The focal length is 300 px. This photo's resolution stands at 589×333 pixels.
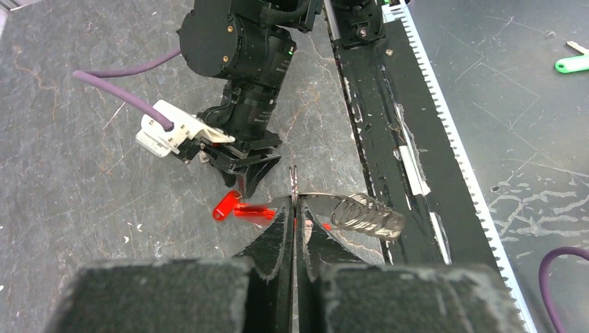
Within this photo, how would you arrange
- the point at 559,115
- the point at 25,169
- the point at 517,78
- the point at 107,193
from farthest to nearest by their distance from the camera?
the point at 25,169, the point at 107,193, the point at 517,78, the point at 559,115

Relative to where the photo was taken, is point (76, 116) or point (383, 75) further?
point (76, 116)

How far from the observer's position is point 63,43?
0.62 m

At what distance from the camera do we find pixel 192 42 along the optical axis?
244mm

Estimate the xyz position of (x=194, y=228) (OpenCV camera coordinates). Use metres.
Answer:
(-0.147, 0.085, 0.417)

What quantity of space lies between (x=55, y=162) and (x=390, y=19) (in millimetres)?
608

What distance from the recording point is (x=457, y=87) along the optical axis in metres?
0.42

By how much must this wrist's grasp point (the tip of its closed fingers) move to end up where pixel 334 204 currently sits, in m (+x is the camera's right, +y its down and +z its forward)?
(0.020, 0.000, 0.002)

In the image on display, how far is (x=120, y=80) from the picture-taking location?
1.787ft

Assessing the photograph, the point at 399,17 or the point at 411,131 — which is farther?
the point at 399,17

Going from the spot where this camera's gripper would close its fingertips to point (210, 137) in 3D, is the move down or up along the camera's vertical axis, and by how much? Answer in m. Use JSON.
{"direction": "up", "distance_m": 0.047}

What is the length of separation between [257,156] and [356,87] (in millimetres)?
204

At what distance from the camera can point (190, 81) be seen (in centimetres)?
51.6

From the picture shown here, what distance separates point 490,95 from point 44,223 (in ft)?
2.26

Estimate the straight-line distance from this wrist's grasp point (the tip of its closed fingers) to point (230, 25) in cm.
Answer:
15.9

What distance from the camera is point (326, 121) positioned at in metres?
0.44

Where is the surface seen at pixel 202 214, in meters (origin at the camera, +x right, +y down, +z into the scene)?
(-0.137, 0.067, 0.423)

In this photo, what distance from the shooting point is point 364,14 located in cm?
48.3

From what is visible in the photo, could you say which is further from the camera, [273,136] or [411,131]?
[411,131]

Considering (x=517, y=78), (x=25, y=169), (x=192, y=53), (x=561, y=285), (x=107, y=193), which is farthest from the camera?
(x=25, y=169)

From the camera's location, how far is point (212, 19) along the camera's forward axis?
0.765 feet

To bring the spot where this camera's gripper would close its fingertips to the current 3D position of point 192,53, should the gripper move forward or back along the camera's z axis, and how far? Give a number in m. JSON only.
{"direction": "forward", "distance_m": 0.096}

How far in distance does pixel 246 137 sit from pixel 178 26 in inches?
15.40

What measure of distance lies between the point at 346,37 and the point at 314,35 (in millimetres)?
56

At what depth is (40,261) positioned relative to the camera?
44.2 centimetres

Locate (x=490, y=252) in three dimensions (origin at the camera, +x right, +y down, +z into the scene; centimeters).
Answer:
(21.8, 9.6, 33.9)

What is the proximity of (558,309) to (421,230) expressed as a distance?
15.1 cm
